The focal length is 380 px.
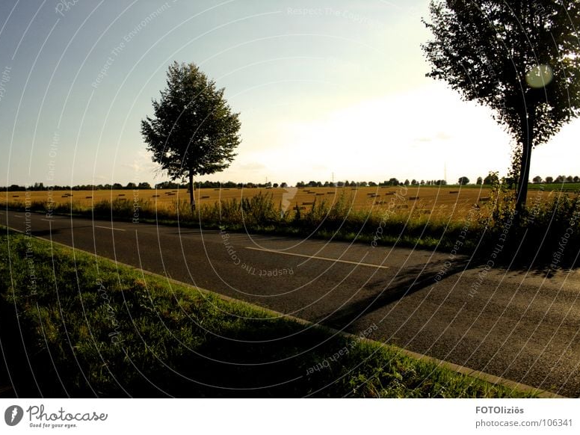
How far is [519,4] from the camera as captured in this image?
11542 mm

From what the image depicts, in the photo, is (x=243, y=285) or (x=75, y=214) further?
(x=75, y=214)

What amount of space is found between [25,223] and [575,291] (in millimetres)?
26036

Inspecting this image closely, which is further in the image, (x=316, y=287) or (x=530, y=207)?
(x=530, y=207)

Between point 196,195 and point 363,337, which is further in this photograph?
point 196,195

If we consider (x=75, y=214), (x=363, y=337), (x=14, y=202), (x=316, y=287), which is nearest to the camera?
(x=363, y=337)

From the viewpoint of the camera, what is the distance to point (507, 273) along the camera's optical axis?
7.96 metres

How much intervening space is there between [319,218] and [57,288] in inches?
414

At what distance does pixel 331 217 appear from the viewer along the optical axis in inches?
611

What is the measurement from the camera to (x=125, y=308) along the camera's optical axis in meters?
5.96

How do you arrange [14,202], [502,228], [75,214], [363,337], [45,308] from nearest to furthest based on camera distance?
[363,337]
[45,308]
[502,228]
[75,214]
[14,202]

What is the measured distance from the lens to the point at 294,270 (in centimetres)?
882

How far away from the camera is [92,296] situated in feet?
21.2

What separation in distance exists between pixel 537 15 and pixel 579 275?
818 centimetres

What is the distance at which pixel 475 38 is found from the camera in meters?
12.2

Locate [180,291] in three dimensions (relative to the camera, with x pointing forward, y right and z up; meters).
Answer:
(6.77, -1.93, -1.30)

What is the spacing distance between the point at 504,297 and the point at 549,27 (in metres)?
9.40

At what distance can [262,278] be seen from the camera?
8.19 m

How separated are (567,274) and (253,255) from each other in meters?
7.22

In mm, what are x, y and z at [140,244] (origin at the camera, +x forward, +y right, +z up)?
(13090, -5113, -930)

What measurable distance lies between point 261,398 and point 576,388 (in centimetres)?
308

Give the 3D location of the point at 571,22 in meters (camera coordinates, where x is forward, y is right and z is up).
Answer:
(10.40, 7.60, 5.28)

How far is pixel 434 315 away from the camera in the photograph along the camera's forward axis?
5.75 m
